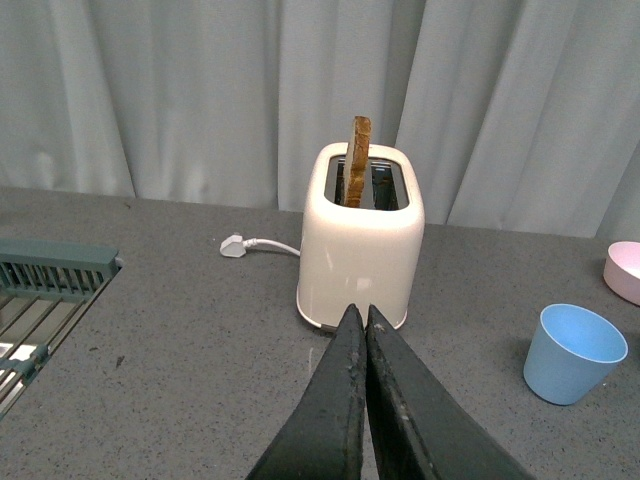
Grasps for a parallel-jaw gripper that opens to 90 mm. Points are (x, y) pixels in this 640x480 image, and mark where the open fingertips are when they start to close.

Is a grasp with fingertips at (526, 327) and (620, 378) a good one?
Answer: Yes

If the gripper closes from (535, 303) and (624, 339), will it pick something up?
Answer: No

